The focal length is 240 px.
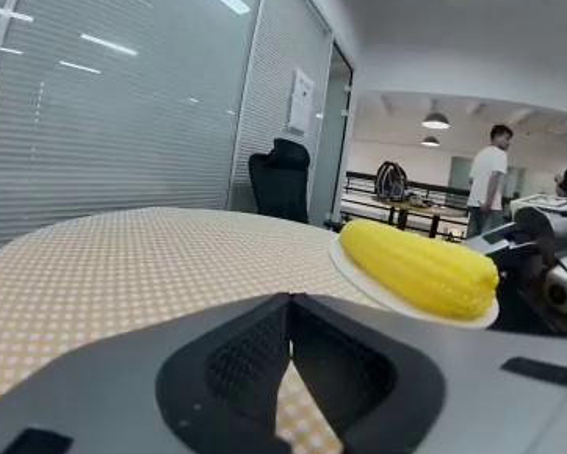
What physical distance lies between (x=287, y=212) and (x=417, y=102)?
2571 mm

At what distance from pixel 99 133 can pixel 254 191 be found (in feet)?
2.419

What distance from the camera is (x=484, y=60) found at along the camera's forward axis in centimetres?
177.7

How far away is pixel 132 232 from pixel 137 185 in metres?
0.334

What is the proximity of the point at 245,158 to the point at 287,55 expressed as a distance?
78.8 centimetres

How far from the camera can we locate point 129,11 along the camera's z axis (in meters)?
0.512

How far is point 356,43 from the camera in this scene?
2.192m

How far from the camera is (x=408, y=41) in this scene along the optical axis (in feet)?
6.948

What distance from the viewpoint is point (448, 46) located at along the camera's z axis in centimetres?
192.2

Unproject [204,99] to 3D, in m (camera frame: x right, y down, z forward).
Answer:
(-0.361, -0.565, 0.929)

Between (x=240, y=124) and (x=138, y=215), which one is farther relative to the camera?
(x=240, y=124)

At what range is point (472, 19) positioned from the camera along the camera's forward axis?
1.677 metres

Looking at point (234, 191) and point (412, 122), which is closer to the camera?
point (234, 191)

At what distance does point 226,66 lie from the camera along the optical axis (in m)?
0.958

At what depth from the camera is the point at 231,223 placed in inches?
31.78

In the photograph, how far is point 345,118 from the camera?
103.07 inches

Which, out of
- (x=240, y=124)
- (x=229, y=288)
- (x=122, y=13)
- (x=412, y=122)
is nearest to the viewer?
(x=229, y=288)

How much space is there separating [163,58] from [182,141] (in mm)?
348

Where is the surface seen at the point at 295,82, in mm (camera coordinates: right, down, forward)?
(86, -1011, 1457)

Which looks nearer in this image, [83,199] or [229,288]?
[229,288]

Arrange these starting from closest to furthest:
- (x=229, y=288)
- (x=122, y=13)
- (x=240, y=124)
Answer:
(x=229, y=288), (x=122, y=13), (x=240, y=124)

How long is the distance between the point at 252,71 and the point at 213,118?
1.287 feet

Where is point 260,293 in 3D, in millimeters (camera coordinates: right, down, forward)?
(-41, 121, 431)
